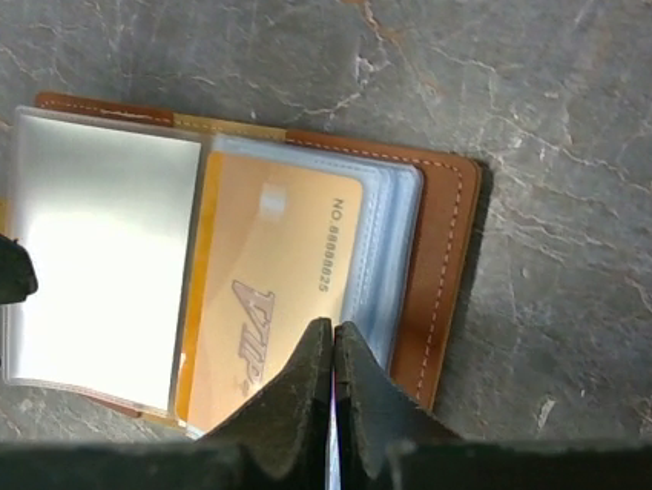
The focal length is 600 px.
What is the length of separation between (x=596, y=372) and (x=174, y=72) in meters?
0.15

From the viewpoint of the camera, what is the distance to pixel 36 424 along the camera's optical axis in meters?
0.26

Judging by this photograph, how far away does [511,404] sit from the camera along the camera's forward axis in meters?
0.14

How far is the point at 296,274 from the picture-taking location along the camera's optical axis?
0.533 feet

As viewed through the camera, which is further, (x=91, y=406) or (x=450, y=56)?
(x=91, y=406)

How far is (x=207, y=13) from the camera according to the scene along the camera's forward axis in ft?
0.63

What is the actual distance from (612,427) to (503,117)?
0.246 feet

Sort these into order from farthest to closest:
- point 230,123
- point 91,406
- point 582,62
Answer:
point 91,406, point 230,123, point 582,62

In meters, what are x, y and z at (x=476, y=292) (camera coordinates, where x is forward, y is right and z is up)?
(0.147, 0.037, -0.012)

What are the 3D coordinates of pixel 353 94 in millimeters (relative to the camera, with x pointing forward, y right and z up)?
(164, 8, 41)

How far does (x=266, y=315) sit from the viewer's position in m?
0.17

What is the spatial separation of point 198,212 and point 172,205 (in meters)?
0.01

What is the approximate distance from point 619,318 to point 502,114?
0.176ft

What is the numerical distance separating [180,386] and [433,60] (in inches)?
4.87

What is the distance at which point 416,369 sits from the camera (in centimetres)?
15.0

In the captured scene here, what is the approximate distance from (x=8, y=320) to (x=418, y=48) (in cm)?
15.5

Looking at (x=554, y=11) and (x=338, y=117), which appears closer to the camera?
(x=554, y=11)

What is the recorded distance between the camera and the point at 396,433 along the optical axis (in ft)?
0.26

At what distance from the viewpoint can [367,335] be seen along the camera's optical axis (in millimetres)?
152

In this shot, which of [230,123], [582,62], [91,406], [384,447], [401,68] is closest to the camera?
[384,447]

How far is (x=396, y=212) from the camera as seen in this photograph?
14.8 cm

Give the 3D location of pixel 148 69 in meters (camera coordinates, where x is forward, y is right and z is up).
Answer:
(0.207, -0.060, 0.059)

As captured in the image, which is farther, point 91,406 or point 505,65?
point 91,406
